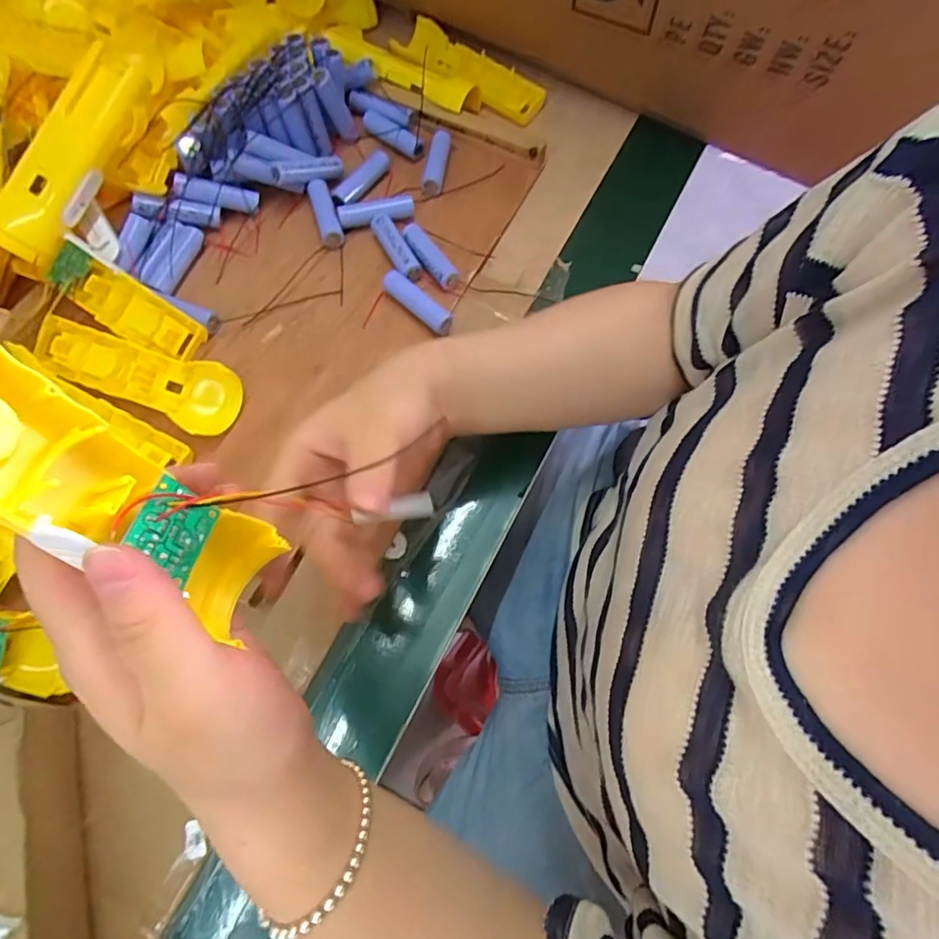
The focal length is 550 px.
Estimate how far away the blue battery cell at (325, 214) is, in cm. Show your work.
Edge pixels: (313, 179), (336, 248)
True size ≈ 6.3 cm
Size in pixels = √((336 − 313)² + (248 − 179)²) = 73 px
Distance from the camera = focal length × true size ÷ size in pixels = 550 × 6.3 ÷ 73 = 47.5 cm
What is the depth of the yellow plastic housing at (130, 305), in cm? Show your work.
Edge pixels: (84, 280), (195, 354)
True size ≈ 10.2 cm
Size in pixels = √((195 − 84)² + (354 − 280)²) = 133 px
Distance from the camera = focal length × true size ÷ size in pixels = 550 × 10.2 ÷ 133 = 42.2 cm
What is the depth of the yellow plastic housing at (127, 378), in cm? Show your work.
Edge pixels: (40, 325), (238, 414)
True size ≈ 16.1 cm
Size in pixels = √((238 − 40)² + (414 − 325)²) = 217 px
Distance from the camera = focal length × true size ÷ size in pixels = 550 × 16.1 ÷ 217 = 40.8 cm
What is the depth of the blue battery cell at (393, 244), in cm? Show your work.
Edge pixels: (375, 216), (416, 281)
True size ≈ 6.5 cm
Size in pixels = √((416 − 375)² + (281 − 216)²) = 77 px
Distance from the camera = focal length × true size ÷ size in pixels = 550 × 6.5 ÷ 77 = 46.4 cm
